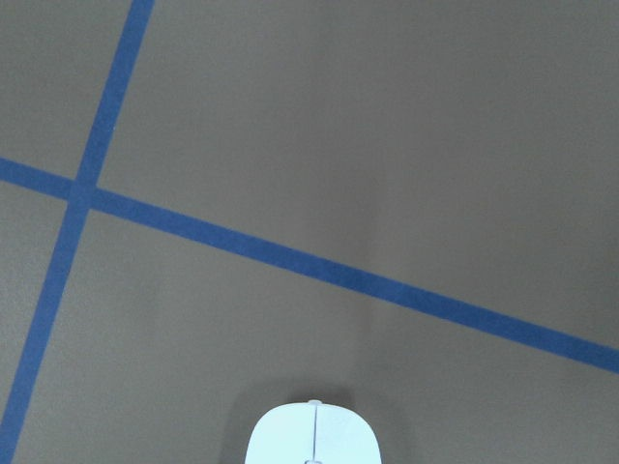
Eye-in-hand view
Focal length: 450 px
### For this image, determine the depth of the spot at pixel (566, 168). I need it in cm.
18.9 cm.

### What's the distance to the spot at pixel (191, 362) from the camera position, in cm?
19.8 cm.

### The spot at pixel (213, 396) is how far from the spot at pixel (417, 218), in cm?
11.8 cm.

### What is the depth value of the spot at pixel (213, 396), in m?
0.198 m.

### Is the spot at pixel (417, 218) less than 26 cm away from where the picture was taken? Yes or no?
Yes.

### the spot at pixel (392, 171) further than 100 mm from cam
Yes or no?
Yes.

